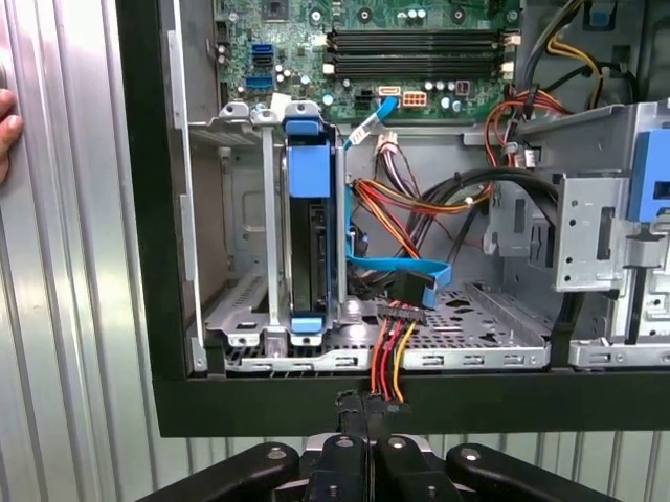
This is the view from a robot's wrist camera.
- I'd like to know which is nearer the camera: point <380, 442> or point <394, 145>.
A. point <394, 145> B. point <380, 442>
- B
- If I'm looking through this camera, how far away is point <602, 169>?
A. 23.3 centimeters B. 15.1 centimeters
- A
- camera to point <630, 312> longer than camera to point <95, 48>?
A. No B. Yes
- A
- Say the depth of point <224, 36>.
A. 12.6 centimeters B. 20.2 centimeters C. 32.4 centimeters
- C
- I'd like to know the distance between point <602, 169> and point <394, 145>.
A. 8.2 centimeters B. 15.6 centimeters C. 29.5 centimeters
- B
